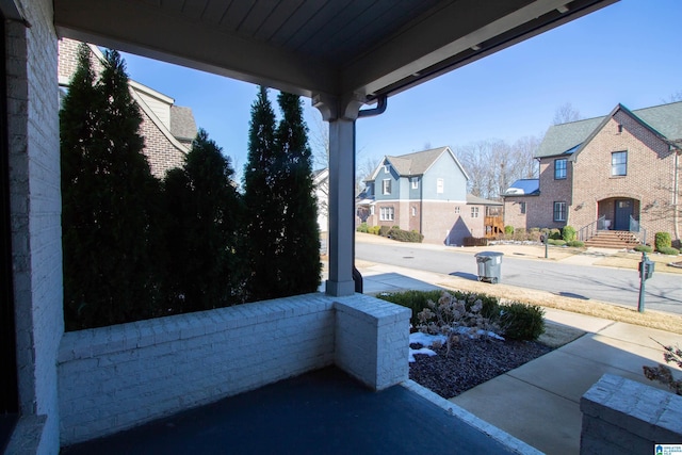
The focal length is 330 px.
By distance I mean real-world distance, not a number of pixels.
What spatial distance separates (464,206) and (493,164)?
12.1m

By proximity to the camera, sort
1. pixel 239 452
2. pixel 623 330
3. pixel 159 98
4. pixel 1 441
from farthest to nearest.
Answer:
1. pixel 159 98
2. pixel 623 330
3. pixel 239 452
4. pixel 1 441

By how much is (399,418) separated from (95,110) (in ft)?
10.8

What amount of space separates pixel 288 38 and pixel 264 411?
117 inches

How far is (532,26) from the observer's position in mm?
2131

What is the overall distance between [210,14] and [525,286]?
370 inches

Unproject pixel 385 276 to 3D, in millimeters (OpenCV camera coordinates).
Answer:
(1293, 1433, 9609)

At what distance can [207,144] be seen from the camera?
3.12 metres

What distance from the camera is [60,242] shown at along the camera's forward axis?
2.21 metres

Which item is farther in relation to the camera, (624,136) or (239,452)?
(624,136)

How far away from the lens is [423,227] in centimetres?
2480

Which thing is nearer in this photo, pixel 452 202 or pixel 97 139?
pixel 97 139

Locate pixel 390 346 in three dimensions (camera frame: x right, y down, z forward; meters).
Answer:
(0.42, 1.01, 2.78)

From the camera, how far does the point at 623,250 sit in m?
16.6

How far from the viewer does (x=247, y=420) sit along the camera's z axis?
2.34m

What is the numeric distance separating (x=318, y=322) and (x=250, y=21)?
2.58 m

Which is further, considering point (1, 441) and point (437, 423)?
point (437, 423)

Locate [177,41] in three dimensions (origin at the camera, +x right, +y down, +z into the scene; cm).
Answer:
(-122, -139, 246)

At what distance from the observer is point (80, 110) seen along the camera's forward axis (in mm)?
2518

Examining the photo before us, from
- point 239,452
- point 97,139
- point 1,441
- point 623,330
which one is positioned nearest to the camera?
point 1,441

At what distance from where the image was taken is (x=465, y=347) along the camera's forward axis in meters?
4.06

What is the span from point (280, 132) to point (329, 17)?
140 centimetres

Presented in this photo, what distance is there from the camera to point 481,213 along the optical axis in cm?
2741
